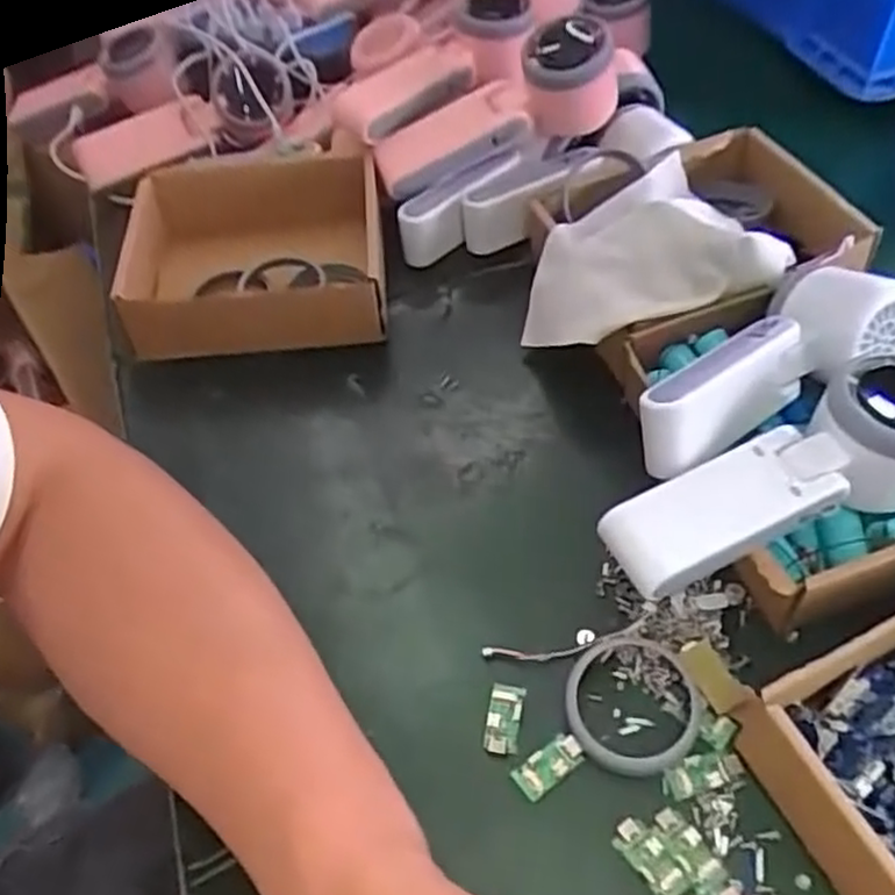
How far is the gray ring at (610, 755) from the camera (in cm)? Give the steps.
Opposite edges: (634, 635), (634, 778)
Real size ~ 6.4 cm
Apparent size = 778 - 635 = 143 px
Focal length ~ 800 px
Depth = focal length * real size / apparent size = 800 * 6.4 / 143 = 35.8 cm
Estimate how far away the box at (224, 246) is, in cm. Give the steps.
Opposite edges: (115, 268), (385, 267)
Real size ~ 18.0 cm
Apparent size = sqrt((385 - 115)**2 + (268 - 267)**2) = 270 px
Depth = focal length * real size / apparent size = 800 * 18.0 / 270 = 53.3 cm
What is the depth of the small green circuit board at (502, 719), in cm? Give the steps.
Opposite edges: (509, 685), (498, 755)
Real size ~ 3.2 cm
Apparent size = sqrt((509 - 498)**2 + (755 - 685)**2) = 71 px
Depth = focal length * real size / apparent size = 800 * 3.2 / 71 = 36.1 cm
